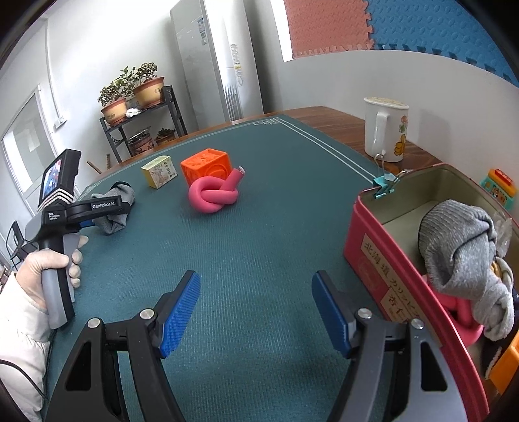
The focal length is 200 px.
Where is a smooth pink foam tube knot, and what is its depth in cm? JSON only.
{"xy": [210, 192], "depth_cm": 23.5}
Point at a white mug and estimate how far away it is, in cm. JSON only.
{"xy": [386, 116], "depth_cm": 22.2}
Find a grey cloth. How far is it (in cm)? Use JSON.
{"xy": [110, 224], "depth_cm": 26.5}
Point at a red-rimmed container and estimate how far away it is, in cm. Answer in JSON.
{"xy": [381, 248], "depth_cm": 10.5}
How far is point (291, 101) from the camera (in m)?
0.97
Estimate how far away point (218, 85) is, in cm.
102.8
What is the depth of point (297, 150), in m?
0.35
